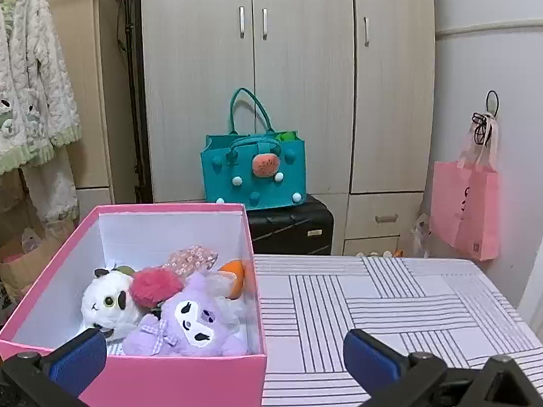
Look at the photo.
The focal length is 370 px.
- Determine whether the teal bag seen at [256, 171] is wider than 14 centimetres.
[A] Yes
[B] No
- A
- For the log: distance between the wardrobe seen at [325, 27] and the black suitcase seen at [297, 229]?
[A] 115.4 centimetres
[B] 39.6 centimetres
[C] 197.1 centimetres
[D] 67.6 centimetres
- D
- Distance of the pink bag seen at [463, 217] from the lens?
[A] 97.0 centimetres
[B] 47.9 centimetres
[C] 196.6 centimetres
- A
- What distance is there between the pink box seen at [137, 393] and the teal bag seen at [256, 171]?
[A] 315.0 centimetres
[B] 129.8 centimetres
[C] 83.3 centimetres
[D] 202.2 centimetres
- C
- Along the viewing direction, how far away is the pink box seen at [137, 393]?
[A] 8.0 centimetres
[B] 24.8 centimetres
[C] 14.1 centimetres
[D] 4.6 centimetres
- B
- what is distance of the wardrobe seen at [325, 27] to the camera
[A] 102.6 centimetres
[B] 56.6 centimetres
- A
